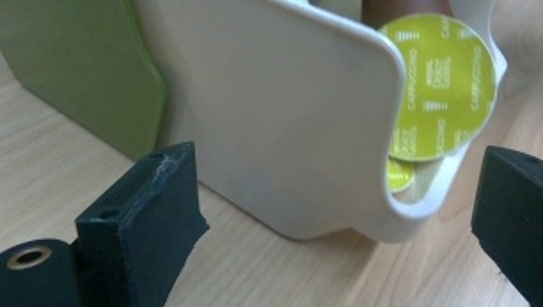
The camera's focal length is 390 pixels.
* **distance camera to the tray wall @ 281,121:** 127 mm
* **the spot at pixel 472,265 or the spot at pixel 267,87 farther away:** the spot at pixel 472,265
* **the yellow-lidded capsule @ 440,91 camera range:** 135 mm
* **the spot at pixel 188,78 observed depth:** 143 mm
* **more distant of the spot at pixel 377,146 / the spot at pixel 398,293:** the spot at pixel 398,293
* **the spot at pixel 519,188 depth:** 65 mm
* **the spot at pixel 261,91 distance from viewpoint:** 123 mm
